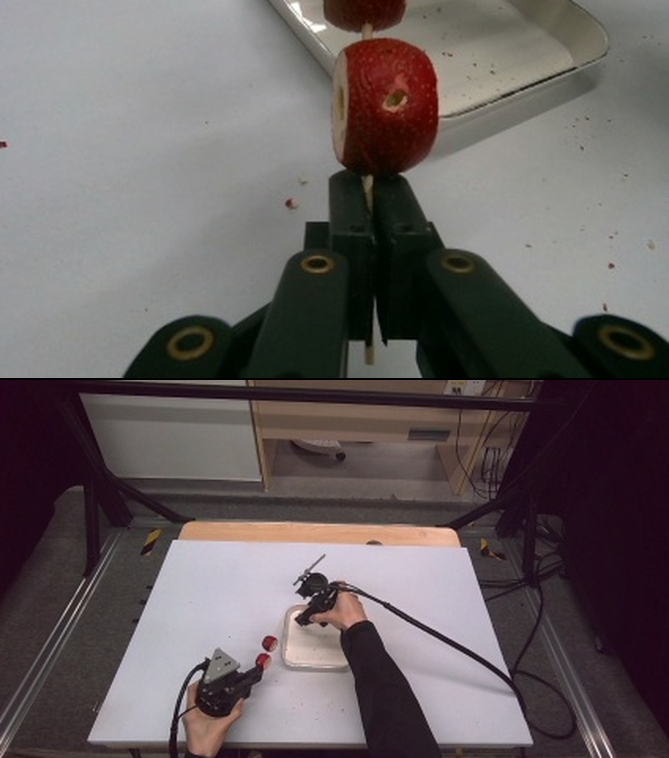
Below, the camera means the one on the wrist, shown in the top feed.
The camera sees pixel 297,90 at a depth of 169 mm.
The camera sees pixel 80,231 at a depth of 121 mm.
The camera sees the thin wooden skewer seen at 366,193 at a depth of 93 mm.
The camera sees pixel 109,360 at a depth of 103 mm.
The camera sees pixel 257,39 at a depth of 184 mm.
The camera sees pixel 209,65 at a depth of 170 mm.
